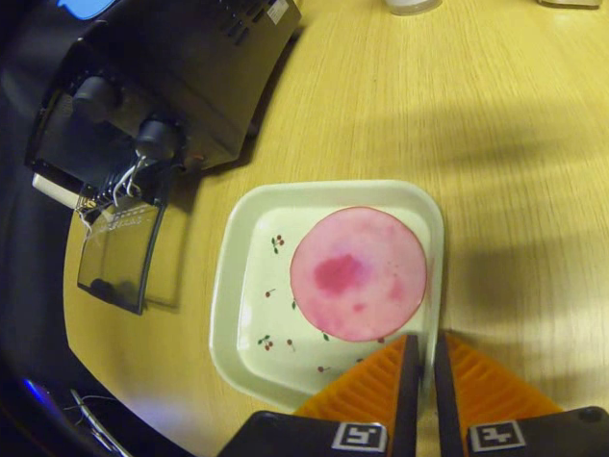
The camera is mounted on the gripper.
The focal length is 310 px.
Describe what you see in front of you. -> A pale tray with a cherry pattern holds a flat pink disc on a light wooden table, next to a black toaster oven with its door open, and my orange-padded gripper fingers are at the bottom edge.
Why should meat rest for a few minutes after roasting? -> So it keeps more of its juices.
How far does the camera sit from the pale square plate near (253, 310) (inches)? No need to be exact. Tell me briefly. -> That's 9 inches.
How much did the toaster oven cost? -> I can't tell its price from a photo.
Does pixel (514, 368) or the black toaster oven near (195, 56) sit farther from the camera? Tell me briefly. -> I think the black toaster oven near (195, 56).
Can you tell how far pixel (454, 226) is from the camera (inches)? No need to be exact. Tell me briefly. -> About 6 inches.
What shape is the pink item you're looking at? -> It is round and flat, like a disc.
